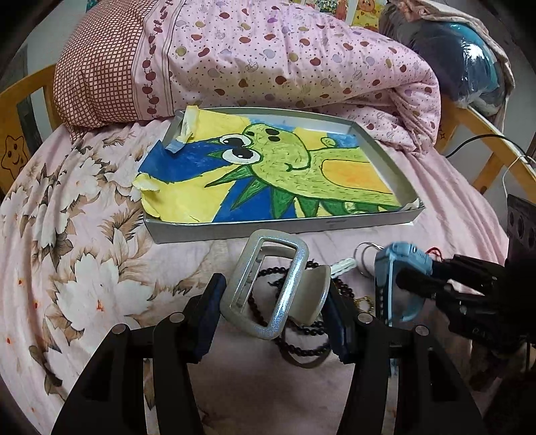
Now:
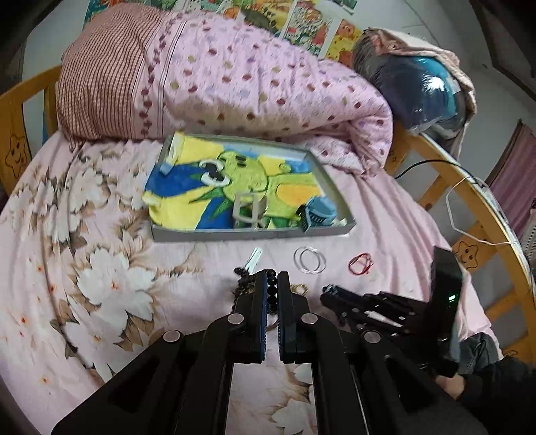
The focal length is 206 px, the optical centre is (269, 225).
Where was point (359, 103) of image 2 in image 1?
[404, 66]
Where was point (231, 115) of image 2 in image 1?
[256, 79]
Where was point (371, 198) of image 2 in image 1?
[429, 179]
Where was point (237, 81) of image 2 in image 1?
[259, 41]
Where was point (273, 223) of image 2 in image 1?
[324, 207]
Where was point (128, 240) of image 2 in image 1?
[119, 241]
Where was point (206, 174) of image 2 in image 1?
[229, 151]
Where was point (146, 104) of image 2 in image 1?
[149, 76]
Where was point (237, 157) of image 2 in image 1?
[268, 130]
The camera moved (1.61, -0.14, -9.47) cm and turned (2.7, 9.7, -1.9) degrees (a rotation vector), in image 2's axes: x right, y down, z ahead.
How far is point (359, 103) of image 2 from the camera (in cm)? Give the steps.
In image 1: (404, 66)
Lens distortion: too large to triangulate
Depth by eye ~ 40.6 cm
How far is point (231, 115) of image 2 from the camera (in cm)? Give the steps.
In image 1: (256, 79)
Lens distortion: too large to triangulate
Depth by eye ~ 37.9 cm
